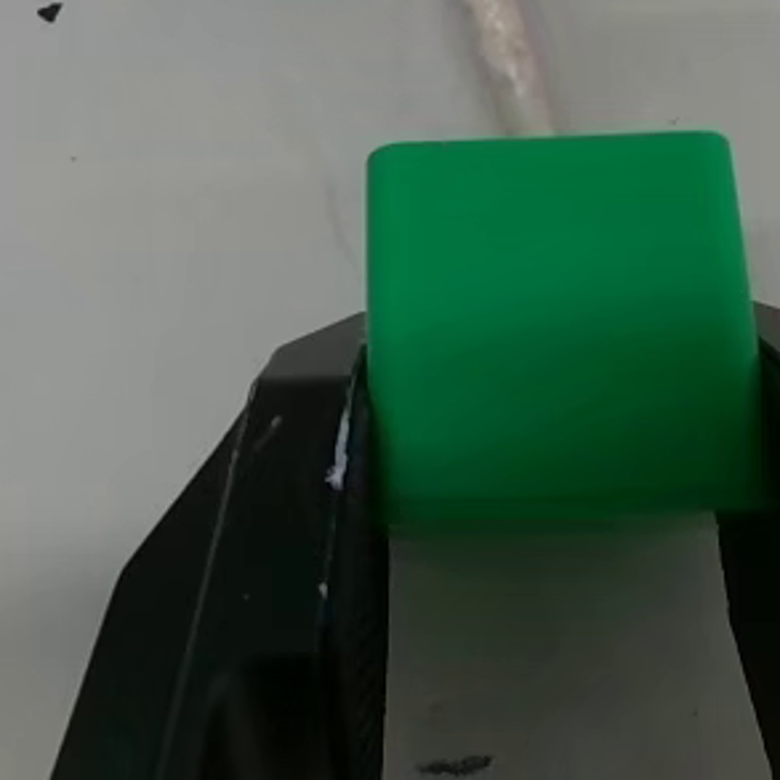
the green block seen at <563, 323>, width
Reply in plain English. From the image, the width of the green block seen at <563, 323> is estimated at 0.028 metres.
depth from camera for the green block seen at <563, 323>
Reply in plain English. The green block seen at <563, 323> is at a depth of 0.074 metres.
